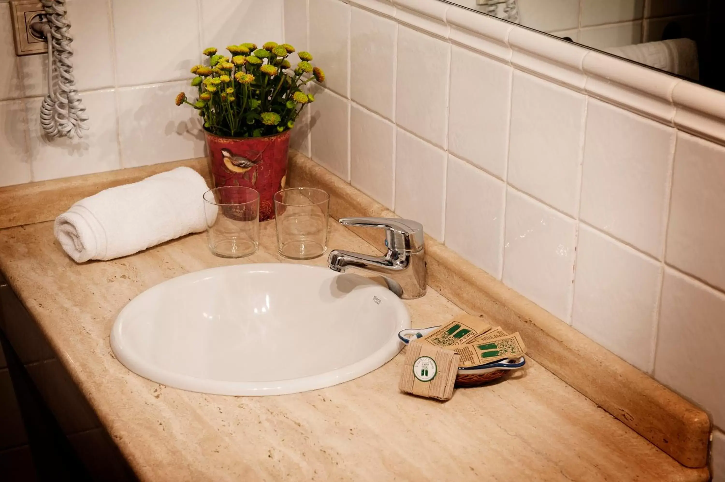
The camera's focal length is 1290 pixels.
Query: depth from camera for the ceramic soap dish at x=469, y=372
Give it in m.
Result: It's 1.529 m away.
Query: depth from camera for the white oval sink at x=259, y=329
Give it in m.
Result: It's 1.777 m away.
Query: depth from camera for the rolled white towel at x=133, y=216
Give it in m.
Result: It's 1.833 m away.
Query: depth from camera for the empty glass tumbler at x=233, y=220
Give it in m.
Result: It's 1.862 m away.
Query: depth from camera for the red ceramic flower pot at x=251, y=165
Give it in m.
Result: It's 1.936 m away.
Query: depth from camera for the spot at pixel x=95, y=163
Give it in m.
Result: It's 2.000 m away.
